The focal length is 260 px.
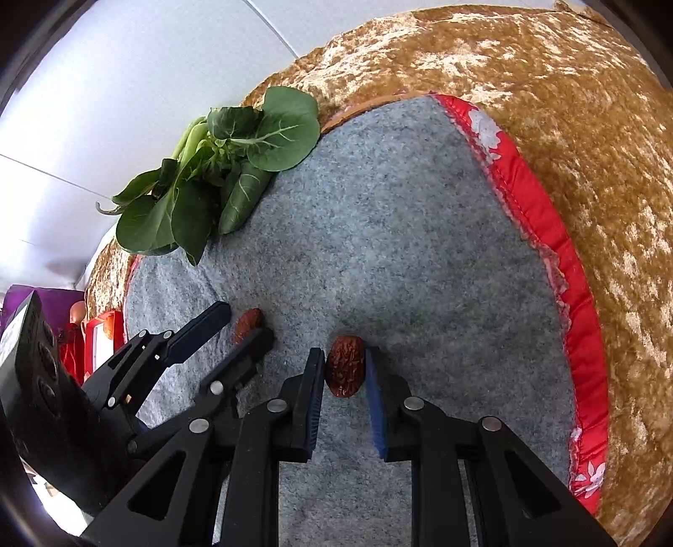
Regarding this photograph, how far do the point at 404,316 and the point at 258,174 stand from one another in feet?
0.395

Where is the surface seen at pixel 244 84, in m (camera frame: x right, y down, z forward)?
(-0.103, -0.214, 0.192)

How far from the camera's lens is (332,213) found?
4.97 inches

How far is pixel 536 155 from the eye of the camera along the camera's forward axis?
0.279 ft

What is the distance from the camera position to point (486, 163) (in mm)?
89

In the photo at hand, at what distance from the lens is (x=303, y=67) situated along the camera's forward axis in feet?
0.579

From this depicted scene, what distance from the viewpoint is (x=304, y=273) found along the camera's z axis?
13.2 centimetres

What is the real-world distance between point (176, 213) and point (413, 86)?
0.532 ft

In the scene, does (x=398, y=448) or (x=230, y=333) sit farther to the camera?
(x=230, y=333)

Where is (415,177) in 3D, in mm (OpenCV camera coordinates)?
(33, -50, 106)

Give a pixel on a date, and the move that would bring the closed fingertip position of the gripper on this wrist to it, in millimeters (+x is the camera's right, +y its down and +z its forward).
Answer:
(345, 372), offset (0, 1, -16)

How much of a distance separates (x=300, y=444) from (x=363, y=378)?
0.178ft

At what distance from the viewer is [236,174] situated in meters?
0.161

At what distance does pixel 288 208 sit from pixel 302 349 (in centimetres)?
7.9

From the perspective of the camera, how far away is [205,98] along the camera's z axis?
0.196m

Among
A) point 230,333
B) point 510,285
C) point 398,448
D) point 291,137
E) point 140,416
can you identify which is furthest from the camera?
point 140,416

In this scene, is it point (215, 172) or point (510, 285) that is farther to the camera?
point (215, 172)

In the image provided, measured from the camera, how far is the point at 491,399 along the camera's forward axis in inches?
3.30
